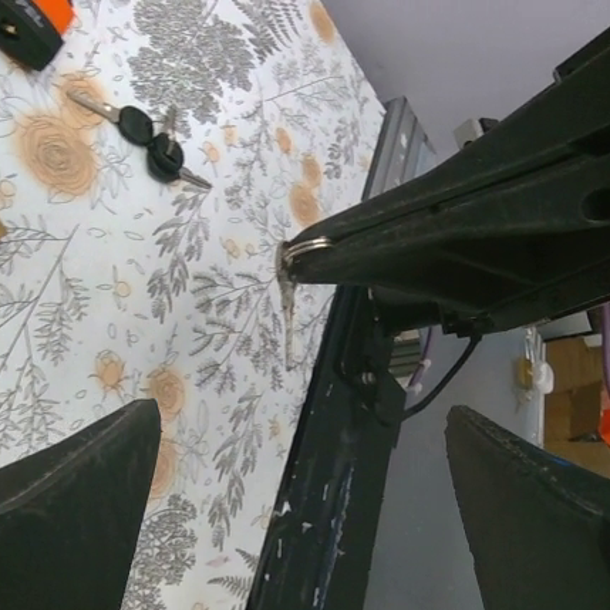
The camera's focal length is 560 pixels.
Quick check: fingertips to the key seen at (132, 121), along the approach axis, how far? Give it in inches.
9.1 in

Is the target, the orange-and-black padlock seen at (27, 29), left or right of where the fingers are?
Left

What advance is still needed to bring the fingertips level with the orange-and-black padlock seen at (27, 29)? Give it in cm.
20.5 cm

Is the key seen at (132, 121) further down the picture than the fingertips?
No

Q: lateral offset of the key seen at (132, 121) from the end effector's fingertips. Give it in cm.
10.3 cm left

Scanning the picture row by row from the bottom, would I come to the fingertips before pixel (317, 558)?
No

